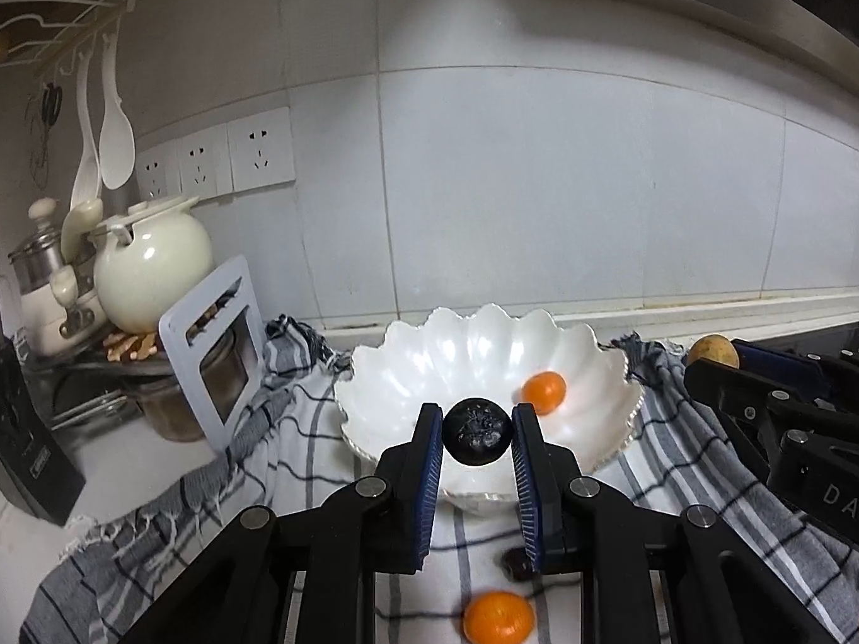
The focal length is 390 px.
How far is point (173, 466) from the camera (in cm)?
31.1
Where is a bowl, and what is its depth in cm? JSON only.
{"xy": [605, 385], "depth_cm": 38.0}
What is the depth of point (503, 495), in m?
0.234
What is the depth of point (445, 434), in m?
0.117
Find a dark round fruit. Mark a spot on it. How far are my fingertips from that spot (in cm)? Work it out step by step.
Where the fingertips would meet: at (475, 415), depth ≈ 13.1 cm
Dark round fruit: at (477, 440), depth ≈ 11.4 cm
Forward = object depth − fingertip depth = 11.4 − 13.1 = -1.7 cm
Right of the fingertips ≈ 0.1 cm
Down from the fingertips ≈ 0.3 cm
Straight-line distance = √(forward² + right² + down²) = √((-1.7)² + 0.1² + 0.3²) = 1.7 cm
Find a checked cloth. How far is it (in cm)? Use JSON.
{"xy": [186, 517], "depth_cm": 24.8}
